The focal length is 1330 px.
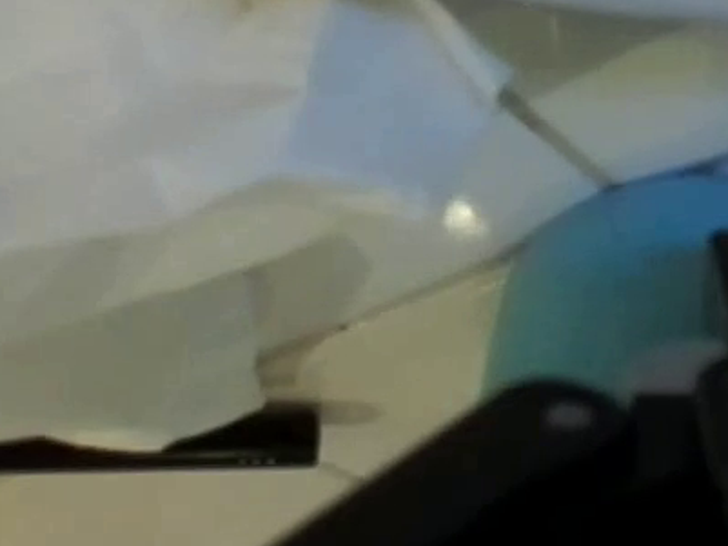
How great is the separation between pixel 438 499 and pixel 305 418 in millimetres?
178

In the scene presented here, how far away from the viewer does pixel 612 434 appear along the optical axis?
0.385 ft

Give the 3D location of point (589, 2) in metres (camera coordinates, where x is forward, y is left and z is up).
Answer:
(0.157, -0.027, 0.033)

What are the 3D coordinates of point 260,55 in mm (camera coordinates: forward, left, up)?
(174, 13, 28)

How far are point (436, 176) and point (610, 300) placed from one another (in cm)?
3.7

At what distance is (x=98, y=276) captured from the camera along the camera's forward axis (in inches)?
7.03

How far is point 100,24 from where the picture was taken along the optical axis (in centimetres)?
18.7

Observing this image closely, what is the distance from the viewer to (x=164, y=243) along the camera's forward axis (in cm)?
17.5

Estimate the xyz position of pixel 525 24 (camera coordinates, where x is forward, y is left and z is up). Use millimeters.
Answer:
(188, -23, 36)

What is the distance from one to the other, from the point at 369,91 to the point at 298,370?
0.119m

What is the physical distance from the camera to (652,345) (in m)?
0.174

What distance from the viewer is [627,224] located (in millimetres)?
208

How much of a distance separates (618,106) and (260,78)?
0.061 meters

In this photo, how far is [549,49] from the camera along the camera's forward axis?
19.3 centimetres

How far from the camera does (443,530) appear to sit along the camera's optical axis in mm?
105

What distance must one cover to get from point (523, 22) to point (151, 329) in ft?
0.248

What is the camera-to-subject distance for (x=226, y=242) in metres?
0.178
